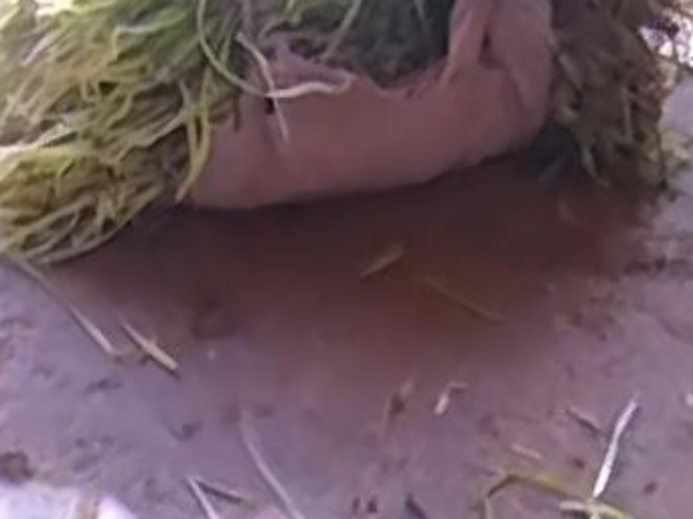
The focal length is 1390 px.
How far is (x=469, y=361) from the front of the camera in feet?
4.13

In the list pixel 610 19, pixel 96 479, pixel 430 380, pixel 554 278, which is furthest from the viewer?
pixel 610 19

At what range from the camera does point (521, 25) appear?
1457mm

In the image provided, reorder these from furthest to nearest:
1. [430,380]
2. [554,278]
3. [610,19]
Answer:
1. [610,19]
2. [554,278]
3. [430,380]

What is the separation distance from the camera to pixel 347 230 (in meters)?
1.44

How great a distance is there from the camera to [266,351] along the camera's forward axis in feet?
4.07

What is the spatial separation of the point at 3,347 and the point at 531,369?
1.546 feet

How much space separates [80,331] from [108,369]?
0.06 m

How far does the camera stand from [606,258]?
143.6cm

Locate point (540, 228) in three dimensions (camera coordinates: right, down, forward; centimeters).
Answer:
(20.0, -3.3, 145.4)

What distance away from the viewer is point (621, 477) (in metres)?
1.19

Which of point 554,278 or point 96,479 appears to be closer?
point 96,479

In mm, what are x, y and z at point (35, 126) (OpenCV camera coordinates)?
(-316, -135, 1388)

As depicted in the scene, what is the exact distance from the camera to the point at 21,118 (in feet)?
4.58

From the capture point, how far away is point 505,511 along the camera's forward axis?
1115 millimetres

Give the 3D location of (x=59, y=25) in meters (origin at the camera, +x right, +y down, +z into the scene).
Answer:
(-0.277, -0.226, 1.321)

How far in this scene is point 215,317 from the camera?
1.29m

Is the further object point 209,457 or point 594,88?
point 594,88

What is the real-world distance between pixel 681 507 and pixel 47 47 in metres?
0.74

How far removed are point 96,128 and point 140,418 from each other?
33.1 cm

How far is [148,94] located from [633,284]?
1.707ft

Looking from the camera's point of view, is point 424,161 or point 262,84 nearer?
point 262,84

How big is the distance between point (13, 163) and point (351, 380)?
1.331ft
